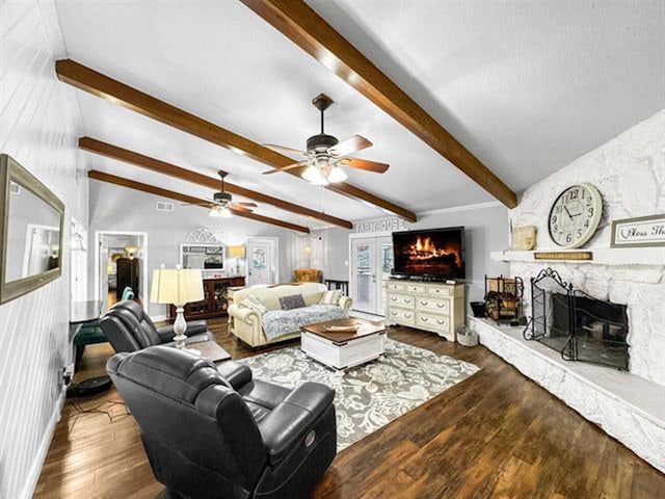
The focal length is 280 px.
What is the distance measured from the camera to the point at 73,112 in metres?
3.37

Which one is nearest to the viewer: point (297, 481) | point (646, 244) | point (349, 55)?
point (297, 481)

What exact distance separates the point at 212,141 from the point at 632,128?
4196 mm

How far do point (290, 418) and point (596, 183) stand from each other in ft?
11.9

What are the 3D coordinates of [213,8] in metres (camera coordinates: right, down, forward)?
(-0.77, -1.56, 1.83)

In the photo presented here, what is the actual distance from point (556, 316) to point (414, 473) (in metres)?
2.79

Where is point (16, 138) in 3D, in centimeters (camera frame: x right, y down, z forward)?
(-179, -63, 160)

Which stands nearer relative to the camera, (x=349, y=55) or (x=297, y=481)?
(x=297, y=481)

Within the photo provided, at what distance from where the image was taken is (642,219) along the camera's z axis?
2.45 metres

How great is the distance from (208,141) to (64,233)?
186cm

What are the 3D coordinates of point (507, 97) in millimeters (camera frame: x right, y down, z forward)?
(1381, -1201, 2229)

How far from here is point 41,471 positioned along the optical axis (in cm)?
204

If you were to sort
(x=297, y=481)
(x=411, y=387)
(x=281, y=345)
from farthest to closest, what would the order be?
(x=281, y=345) → (x=411, y=387) → (x=297, y=481)

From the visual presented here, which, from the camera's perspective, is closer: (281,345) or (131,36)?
(131,36)

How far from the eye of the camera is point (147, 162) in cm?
471

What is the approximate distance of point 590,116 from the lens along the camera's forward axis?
93.0 inches

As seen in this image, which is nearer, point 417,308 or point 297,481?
point 297,481

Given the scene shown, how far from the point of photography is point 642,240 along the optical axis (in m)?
2.44

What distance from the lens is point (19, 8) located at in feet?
5.05

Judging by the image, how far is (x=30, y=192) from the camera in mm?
1661

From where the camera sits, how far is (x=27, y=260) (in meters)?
1.63

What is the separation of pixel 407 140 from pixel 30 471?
417 centimetres

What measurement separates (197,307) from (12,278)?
230 inches
